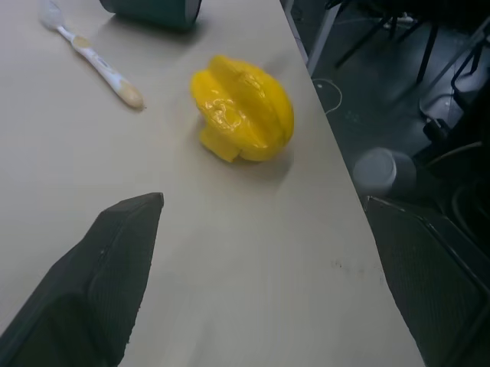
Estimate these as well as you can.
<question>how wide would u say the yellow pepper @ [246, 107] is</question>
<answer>about 6.9 centimeters</answer>
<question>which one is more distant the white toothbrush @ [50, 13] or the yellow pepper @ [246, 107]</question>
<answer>the white toothbrush</answer>
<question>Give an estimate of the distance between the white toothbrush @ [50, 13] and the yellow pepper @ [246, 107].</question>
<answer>about 28.5 centimeters</answer>
